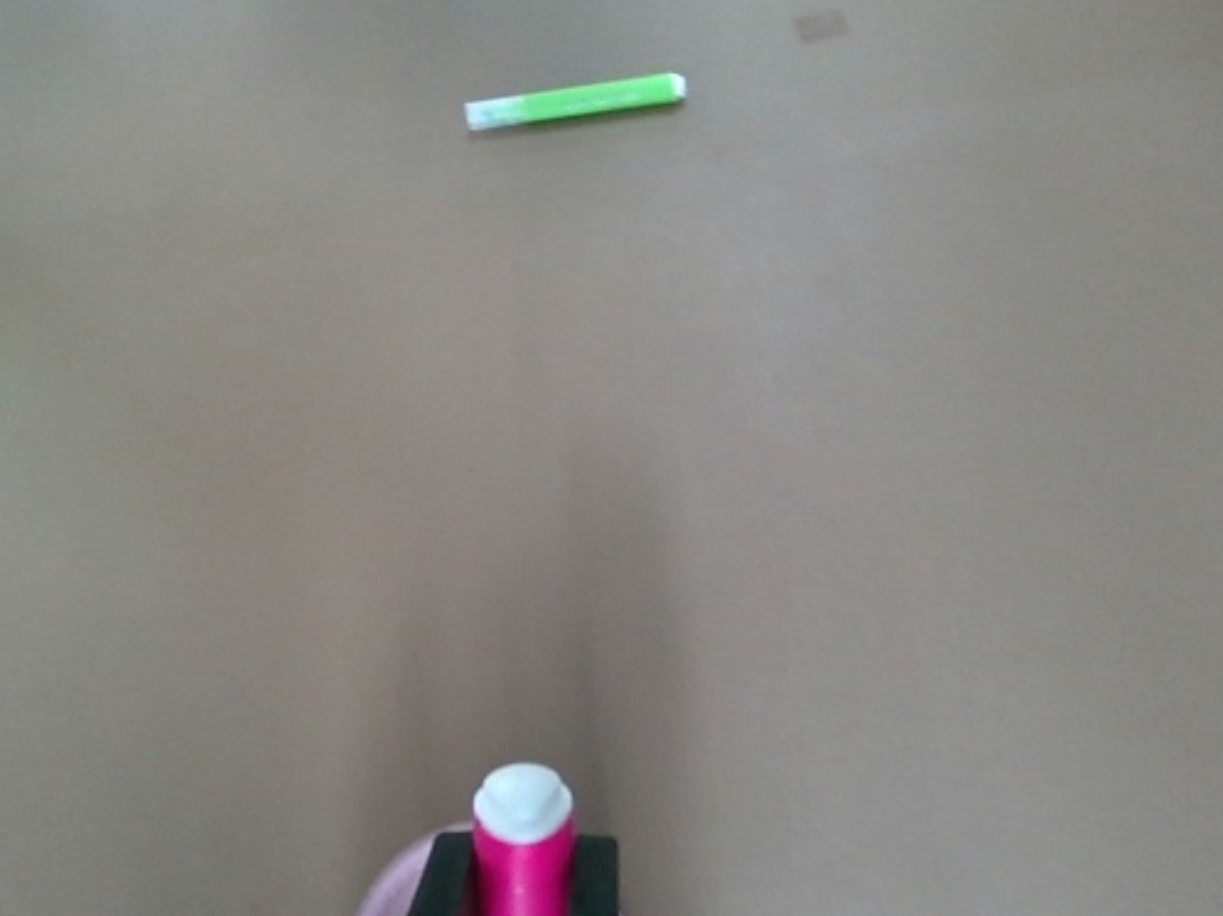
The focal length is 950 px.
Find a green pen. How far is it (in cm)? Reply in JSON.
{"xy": [654, 89], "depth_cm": 56.6}
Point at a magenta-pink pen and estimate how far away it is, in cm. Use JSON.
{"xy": [524, 826], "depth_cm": 14.1}
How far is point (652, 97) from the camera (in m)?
0.567
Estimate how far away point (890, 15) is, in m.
0.576
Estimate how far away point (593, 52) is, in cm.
59.7
